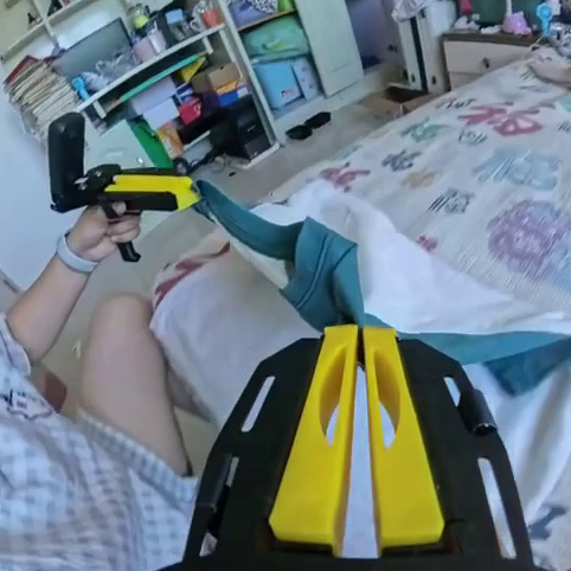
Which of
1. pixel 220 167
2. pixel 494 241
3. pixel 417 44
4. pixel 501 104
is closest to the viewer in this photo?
pixel 494 241

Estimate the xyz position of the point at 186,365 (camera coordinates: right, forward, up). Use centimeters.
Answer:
(-14.3, 46.1, -10.8)

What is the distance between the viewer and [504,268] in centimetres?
33.3

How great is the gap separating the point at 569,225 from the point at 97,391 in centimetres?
74.2

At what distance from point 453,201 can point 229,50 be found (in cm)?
186.3

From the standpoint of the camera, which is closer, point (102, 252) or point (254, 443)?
point (254, 443)

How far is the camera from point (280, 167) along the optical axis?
1851 mm

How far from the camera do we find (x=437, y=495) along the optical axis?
53 millimetres

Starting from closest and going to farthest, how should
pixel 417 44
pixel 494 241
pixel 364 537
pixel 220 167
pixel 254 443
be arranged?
pixel 254 443, pixel 364 537, pixel 494 241, pixel 417 44, pixel 220 167

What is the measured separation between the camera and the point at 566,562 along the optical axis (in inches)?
5.02

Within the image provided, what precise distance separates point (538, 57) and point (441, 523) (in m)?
1.430

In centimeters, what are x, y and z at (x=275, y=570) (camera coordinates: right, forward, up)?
(-0.4, 4.3, -4.6)

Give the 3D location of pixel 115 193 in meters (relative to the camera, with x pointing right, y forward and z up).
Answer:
(-0.203, 0.373, 0.110)

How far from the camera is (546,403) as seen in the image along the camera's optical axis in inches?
8.59

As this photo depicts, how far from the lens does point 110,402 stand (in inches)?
19.32

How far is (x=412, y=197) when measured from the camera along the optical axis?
485 mm

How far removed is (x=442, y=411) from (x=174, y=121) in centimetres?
237.5

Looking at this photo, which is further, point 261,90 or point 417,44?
point 261,90

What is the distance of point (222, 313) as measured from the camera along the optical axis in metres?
0.463

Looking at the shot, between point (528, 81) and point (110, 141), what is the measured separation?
6.122 feet

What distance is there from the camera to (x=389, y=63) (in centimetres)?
226.2

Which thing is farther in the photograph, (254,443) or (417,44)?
(417,44)

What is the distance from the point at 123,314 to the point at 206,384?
230 mm
